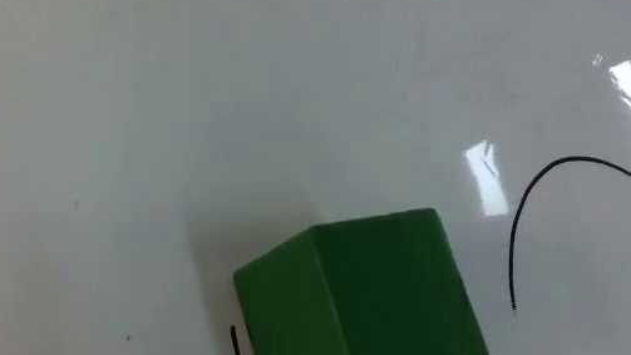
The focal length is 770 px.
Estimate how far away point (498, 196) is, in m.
0.329
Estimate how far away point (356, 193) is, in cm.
29.4
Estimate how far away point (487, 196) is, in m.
0.326
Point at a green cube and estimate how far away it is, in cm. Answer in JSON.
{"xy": [359, 315], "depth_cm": 21.1}
